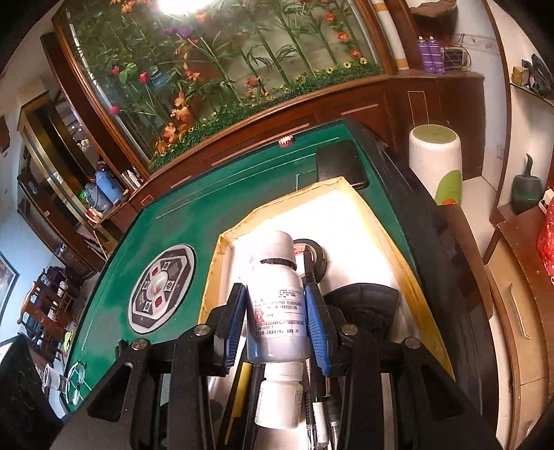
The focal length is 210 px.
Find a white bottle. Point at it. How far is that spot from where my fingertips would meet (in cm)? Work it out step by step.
Where the fingertips would meet: at (277, 291), depth ≈ 12.9 cm
White bottle: at (277, 335), depth ≈ 9.2 cm
Forward = object depth − fingertip depth = 9.2 − 12.9 = -3.7 cm
Right of the fingertips ≈ 0.0 cm
Down from the fingertips ≈ 1.2 cm
Distance = √(forward² + right² + down²) = √((-3.7)² + 0.0² + 1.2²) = 3.9 cm
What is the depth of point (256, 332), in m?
0.096
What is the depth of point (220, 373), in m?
0.063
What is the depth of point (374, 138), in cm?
35.6
